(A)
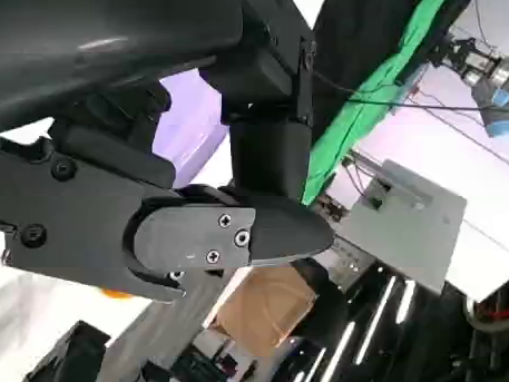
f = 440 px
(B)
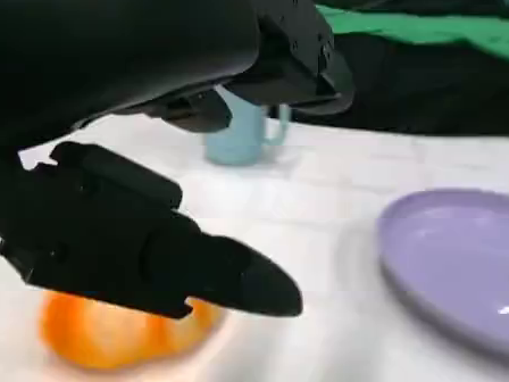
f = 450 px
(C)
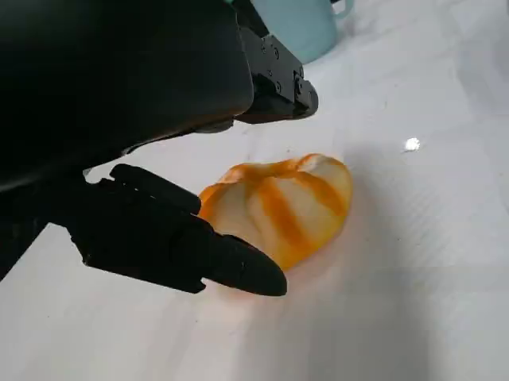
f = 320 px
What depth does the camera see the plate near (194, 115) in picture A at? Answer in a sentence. It's about 0.41m away.
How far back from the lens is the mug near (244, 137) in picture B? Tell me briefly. 0.49m from the camera.
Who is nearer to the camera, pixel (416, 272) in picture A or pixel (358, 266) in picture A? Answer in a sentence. It's pixel (416, 272) in picture A.
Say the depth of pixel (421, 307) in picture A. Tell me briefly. 5.13m.
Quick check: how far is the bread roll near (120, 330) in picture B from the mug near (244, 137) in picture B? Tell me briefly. Estimated: 0.27m.
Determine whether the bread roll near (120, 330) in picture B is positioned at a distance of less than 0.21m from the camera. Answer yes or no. no
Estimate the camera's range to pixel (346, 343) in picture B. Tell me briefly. Estimated at 0.28m.
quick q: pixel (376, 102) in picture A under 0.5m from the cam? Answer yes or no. no
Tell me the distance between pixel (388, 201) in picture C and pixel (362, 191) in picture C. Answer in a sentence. I'd say 0.02m.
